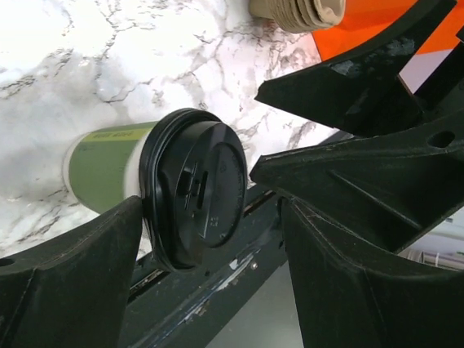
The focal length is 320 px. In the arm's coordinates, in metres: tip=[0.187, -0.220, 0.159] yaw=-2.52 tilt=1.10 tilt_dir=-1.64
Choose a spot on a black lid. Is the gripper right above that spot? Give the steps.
Black lid: at (195, 195)
Spot straight below the gripper: (192, 198)
Offset right in the picture ~ 0.002 m
Offset up in the picture ~ 0.001 m
Picture right, in the arm's axes = (cos(yaw), sin(yaw)) = (cos(-2.52), sin(-2.52)) = (-0.813, -0.582)
Picture up, in the arm's axes = (-sin(yaw), cos(yaw)) = (0.582, -0.813)
Move = offset right * picture right + offset up * picture up = 0.002 * (-0.813, -0.582) + 0.001 * (0.582, -0.813) = (-0.001, -0.002) m
New position = tip + move = (0.187, -0.220) + (-0.001, -0.002) = (0.186, -0.222) m
Distance to move = sqrt((-0.001)**2 + (-0.002)**2) = 0.002 m
Lined up (within 0.02 m)? 0.002 < 0.02, so yes
